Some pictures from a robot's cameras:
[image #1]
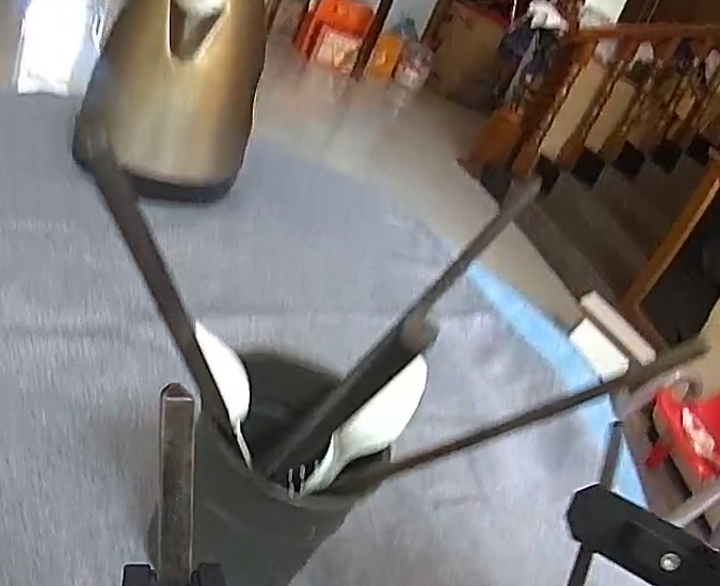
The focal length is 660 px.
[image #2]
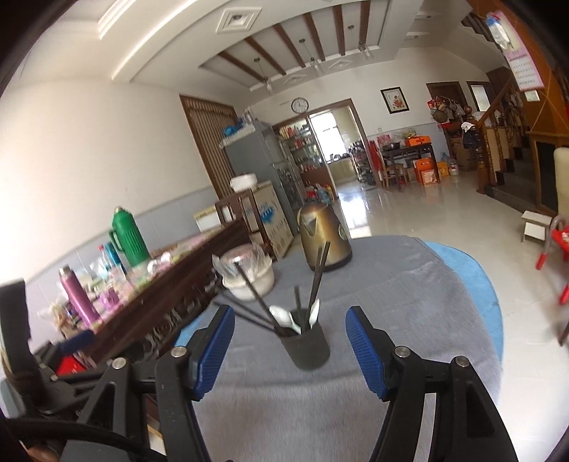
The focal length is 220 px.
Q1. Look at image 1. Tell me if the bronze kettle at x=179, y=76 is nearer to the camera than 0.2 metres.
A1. no

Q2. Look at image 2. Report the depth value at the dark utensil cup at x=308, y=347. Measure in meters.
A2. 0.35 metres

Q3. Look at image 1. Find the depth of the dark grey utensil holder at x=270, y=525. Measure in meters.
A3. 0.24 metres

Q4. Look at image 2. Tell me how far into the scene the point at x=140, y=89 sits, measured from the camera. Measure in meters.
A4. 1.52 metres

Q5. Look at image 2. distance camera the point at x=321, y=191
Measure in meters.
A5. 4.32 metres

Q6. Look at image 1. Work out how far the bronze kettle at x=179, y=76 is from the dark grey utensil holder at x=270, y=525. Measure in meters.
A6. 0.38 metres

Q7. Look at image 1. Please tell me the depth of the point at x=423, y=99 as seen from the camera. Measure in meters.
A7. 4.45 metres

